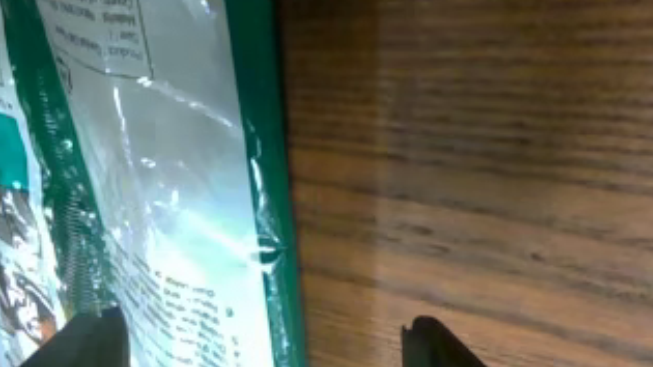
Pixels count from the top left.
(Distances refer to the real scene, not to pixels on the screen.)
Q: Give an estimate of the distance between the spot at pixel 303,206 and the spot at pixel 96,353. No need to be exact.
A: 6 cm
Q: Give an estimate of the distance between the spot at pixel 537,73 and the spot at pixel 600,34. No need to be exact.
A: 1 cm
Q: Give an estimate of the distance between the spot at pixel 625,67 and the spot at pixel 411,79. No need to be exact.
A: 3 cm
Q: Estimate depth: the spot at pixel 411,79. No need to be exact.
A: 11 cm
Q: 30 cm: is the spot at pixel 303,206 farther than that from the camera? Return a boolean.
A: false
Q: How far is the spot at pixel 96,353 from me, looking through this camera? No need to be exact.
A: 8 cm
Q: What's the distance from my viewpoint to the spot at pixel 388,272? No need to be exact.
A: 13 cm
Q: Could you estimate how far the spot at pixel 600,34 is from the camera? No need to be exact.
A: 9 cm
